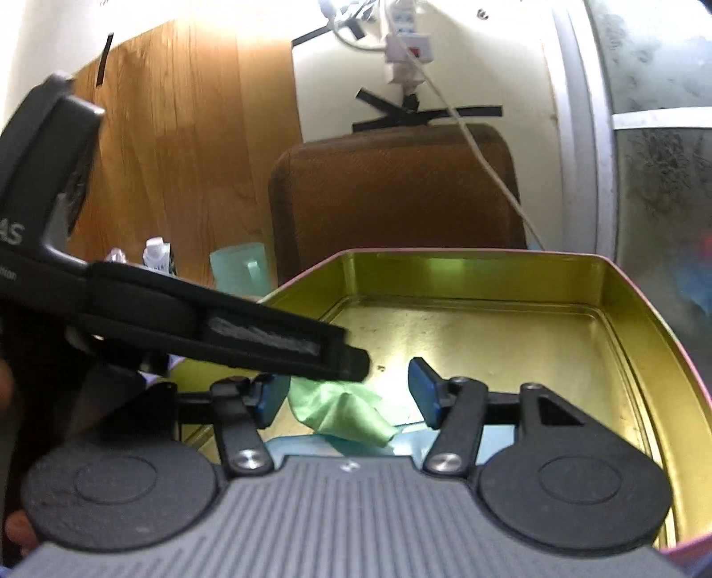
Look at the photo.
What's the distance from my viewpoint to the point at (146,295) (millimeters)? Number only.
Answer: 64
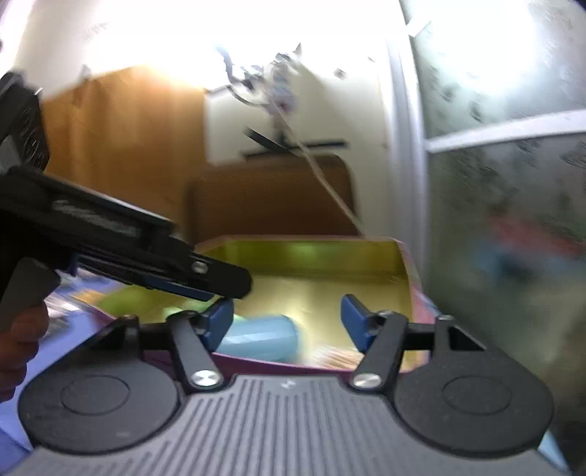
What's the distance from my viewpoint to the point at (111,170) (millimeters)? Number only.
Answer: 586
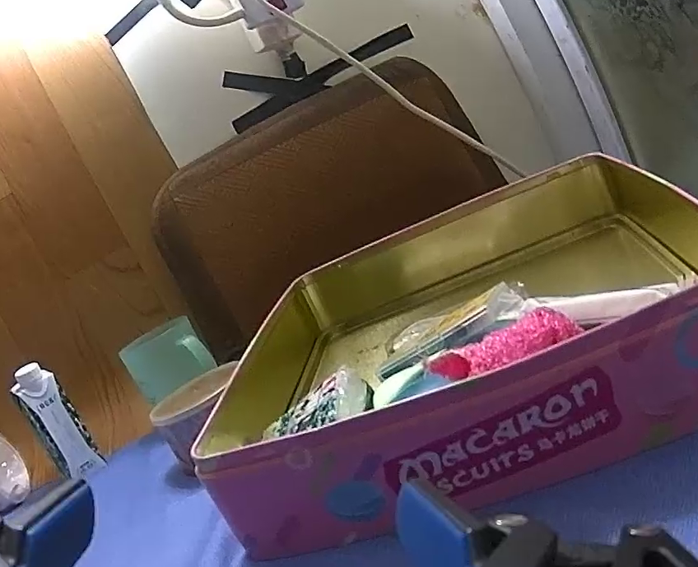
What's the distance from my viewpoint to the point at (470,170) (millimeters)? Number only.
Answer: 666
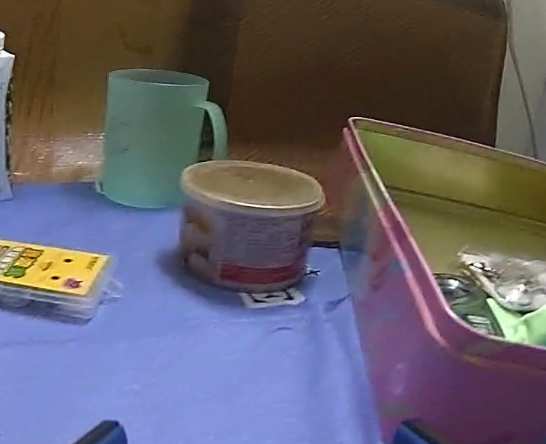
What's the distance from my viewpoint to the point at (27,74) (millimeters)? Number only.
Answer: 447
